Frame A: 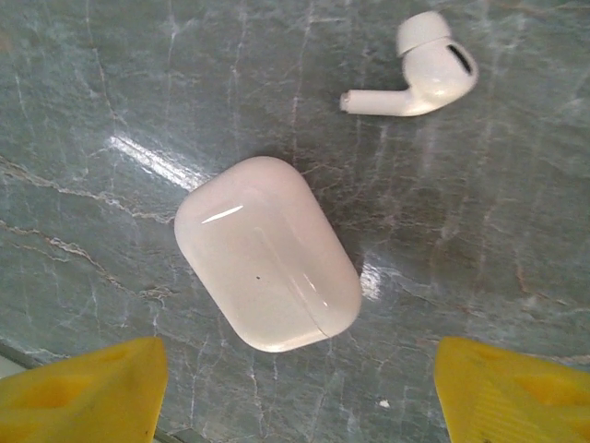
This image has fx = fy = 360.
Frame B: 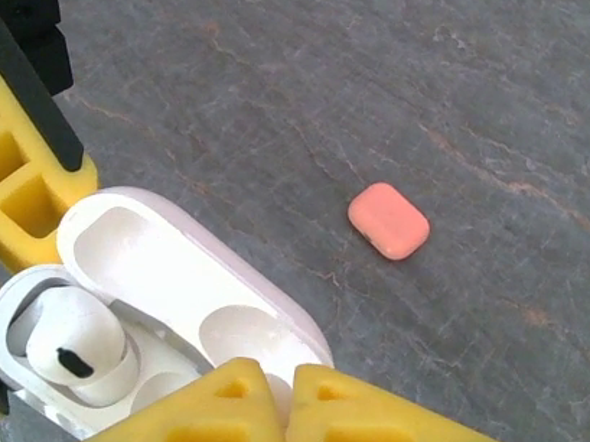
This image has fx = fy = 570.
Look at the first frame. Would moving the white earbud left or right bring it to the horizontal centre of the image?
Left
